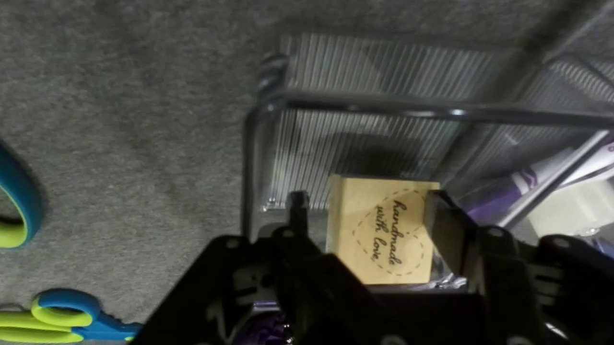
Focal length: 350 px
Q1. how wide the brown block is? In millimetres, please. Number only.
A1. 47

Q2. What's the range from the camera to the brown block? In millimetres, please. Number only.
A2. 158

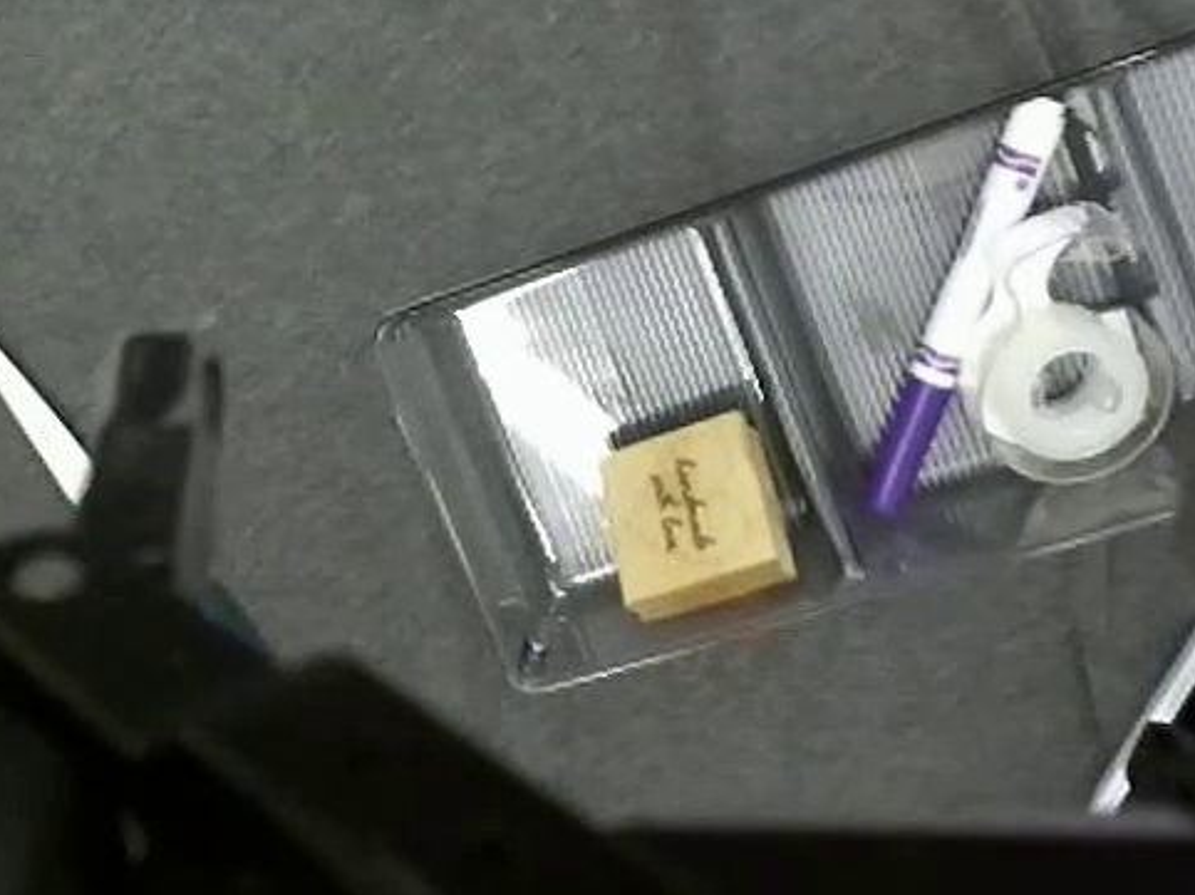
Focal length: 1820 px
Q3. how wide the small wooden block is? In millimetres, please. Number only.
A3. 55

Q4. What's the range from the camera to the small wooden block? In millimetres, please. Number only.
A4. 565

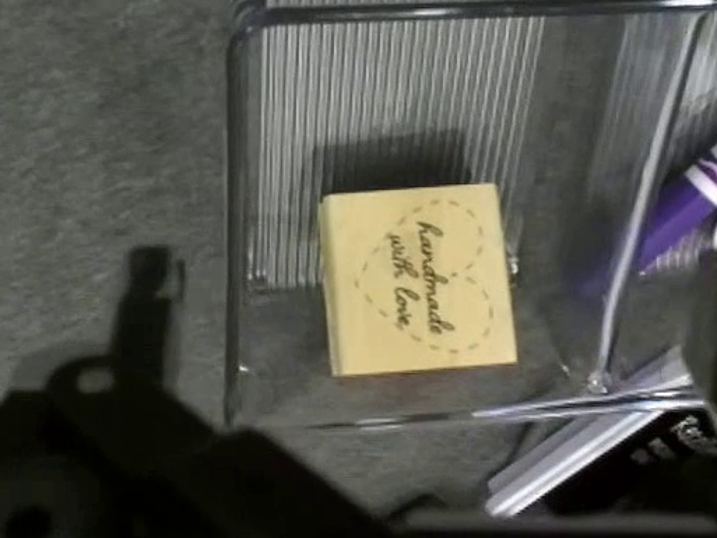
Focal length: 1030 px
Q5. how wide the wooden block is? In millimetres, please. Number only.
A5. 55

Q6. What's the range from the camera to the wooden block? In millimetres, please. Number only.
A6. 296

